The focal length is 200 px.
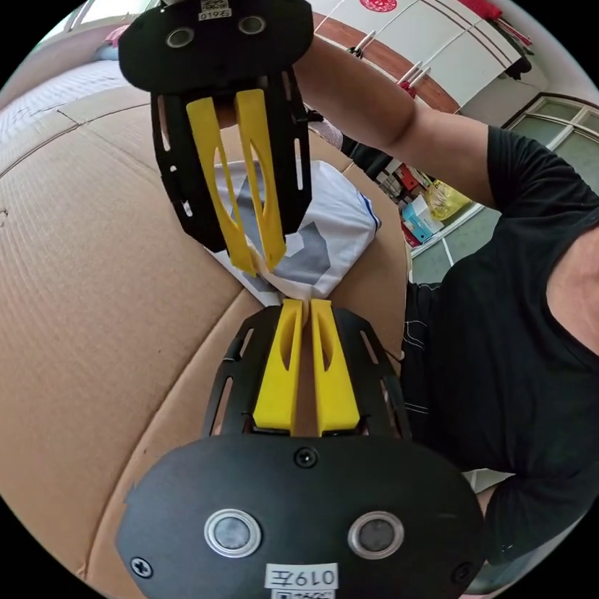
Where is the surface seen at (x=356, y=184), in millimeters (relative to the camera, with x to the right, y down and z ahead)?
(193, -394, 618)

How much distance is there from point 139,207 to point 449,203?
2.562m

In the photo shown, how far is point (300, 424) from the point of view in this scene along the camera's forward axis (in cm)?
20.1

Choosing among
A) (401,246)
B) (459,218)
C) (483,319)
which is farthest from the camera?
(459,218)

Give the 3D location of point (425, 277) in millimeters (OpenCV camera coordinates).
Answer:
(1366, -243, 1970)

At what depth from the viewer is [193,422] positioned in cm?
14.6

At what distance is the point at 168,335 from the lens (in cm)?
16.8

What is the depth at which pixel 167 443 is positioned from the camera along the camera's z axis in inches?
4.94

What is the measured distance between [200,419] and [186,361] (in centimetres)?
5.5

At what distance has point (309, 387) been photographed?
0.224 metres

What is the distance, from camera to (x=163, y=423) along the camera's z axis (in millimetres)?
132

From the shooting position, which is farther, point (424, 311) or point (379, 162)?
point (379, 162)

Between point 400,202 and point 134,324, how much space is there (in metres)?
2.995

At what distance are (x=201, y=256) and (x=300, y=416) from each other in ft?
0.704

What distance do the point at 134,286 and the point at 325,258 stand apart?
0.271m

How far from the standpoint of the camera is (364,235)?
0.395 metres

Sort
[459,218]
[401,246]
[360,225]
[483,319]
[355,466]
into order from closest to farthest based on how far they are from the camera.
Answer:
[355,466] < [483,319] < [360,225] < [401,246] < [459,218]

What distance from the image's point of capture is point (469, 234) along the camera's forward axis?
5.303ft

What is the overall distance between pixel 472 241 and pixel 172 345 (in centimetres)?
239.1

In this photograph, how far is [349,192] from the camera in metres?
0.433

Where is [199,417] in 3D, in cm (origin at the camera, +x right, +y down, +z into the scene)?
(-9.0, 10.5, 15.1)

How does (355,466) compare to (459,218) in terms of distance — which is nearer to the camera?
(355,466)

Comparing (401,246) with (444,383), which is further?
(401,246)
